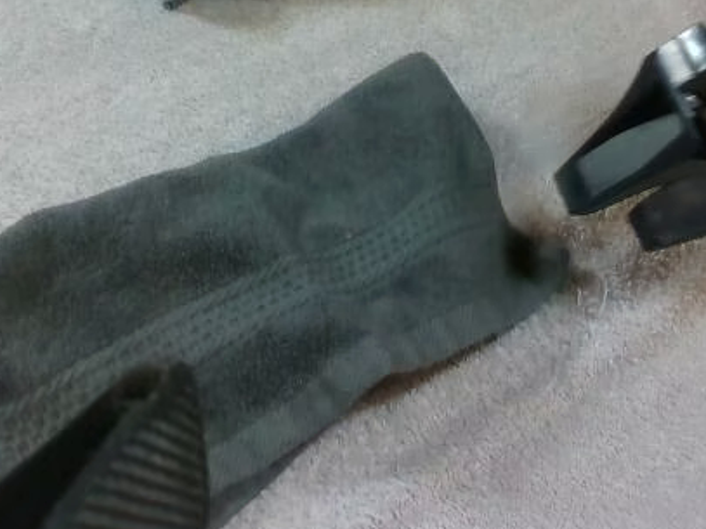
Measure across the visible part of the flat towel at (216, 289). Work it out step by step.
Actual size ≈ 13.7 cm
Edges: (146, 177), (311, 440)
Size in pixels = √((311 − 146)² + (440 − 177)²) = 310 px
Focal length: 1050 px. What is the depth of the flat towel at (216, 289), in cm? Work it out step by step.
Depth = focal length × actual size ÷ size in pixels = 1050 × 13.7 ÷ 310 = 46.4 cm
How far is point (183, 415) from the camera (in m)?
0.099
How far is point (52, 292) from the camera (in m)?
0.424
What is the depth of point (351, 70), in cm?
57.1
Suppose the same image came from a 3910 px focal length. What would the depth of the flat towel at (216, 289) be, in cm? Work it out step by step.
Depth = focal length × actual size ÷ size in pixels = 3910 × 13.7 ÷ 310 = 172.8 cm
